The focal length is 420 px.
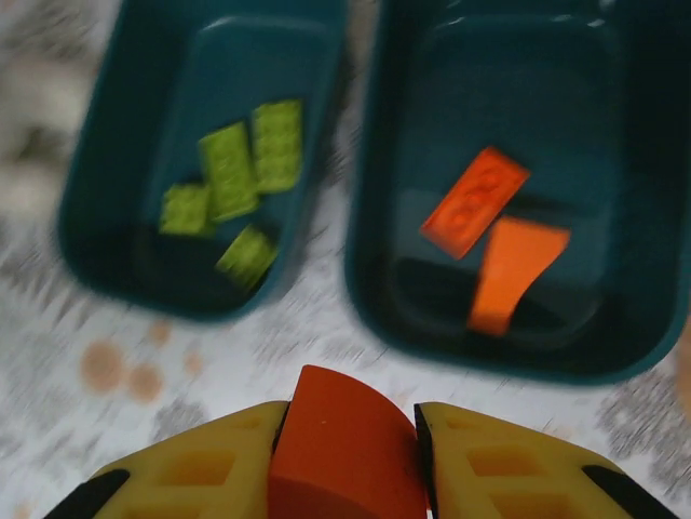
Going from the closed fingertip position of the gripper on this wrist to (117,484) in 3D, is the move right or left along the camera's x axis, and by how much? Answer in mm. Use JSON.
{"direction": "left", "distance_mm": 34}

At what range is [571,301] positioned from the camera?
0.827 ft

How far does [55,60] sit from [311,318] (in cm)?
28.8

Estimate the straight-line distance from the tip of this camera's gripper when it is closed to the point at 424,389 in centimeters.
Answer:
18.9

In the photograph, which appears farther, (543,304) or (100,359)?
(100,359)

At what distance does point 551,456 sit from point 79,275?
0.286 m

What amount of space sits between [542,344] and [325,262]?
14.8 centimetres

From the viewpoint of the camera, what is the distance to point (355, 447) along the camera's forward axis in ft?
0.254

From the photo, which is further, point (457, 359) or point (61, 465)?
point (61, 465)

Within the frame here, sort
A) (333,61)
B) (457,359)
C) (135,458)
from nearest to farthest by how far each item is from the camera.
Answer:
1. (135,458)
2. (457,359)
3. (333,61)

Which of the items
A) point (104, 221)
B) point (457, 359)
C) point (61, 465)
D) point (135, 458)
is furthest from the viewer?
point (61, 465)

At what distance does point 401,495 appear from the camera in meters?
0.073

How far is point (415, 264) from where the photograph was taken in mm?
276

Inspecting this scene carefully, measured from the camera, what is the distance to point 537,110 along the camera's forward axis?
273 millimetres

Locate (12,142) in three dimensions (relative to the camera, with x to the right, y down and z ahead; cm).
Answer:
(-25.4, -8.8, 31.5)

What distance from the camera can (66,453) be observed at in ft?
1.057

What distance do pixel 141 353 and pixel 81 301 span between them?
0.072 meters

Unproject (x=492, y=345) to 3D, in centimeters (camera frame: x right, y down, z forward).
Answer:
(8.6, 5.1, 25.1)

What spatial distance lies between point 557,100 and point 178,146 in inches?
10.85

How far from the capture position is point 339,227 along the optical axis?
296 mm

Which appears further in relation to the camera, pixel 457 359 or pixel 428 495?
pixel 457 359

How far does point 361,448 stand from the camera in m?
0.078

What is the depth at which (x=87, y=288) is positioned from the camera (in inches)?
10.21

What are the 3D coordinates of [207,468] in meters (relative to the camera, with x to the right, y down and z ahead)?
(-0.023, 0.035, 0.069)

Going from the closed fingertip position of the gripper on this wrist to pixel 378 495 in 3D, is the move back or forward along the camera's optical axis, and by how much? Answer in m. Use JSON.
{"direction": "back", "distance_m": 0.023}

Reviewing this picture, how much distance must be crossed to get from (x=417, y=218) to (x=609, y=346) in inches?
5.16

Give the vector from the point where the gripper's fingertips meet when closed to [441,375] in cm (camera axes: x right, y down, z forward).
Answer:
(5.8, 3.9, 17.5)
